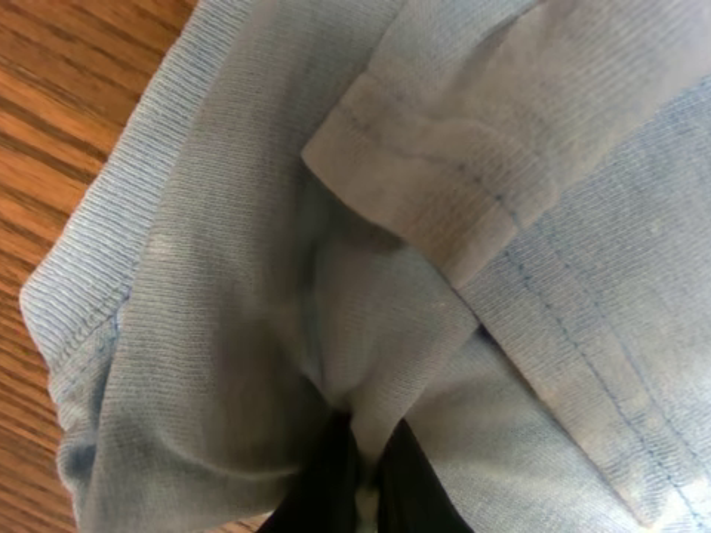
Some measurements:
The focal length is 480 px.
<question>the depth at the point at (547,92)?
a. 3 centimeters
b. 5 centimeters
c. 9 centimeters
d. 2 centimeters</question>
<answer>c</answer>
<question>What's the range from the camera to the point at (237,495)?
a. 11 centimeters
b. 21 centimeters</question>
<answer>a</answer>
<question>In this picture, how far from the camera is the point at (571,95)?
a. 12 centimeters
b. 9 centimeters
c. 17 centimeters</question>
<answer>b</answer>
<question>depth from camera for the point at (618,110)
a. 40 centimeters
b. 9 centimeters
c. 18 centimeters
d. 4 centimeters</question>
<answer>b</answer>
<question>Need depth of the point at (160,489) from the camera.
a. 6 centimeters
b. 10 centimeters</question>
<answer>b</answer>
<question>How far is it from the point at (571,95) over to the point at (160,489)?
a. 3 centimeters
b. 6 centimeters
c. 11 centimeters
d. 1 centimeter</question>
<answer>c</answer>
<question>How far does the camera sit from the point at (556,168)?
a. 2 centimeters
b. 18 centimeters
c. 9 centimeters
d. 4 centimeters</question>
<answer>c</answer>
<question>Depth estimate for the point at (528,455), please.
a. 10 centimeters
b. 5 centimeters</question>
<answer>a</answer>
